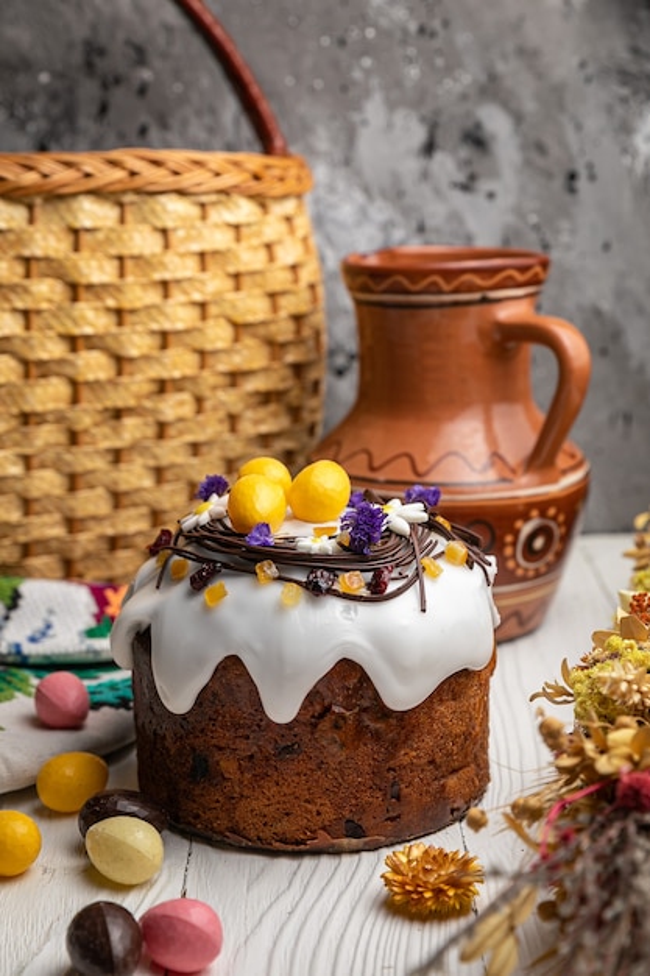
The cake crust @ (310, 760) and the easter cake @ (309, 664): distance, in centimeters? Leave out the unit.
3.8
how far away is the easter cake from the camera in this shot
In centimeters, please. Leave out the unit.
70.5
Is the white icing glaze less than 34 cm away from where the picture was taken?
No
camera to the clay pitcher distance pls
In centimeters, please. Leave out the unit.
92.8
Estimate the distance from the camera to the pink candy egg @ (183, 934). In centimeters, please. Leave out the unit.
64.9
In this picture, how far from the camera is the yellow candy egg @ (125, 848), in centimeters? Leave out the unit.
69.7
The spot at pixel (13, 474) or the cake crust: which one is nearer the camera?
cake crust
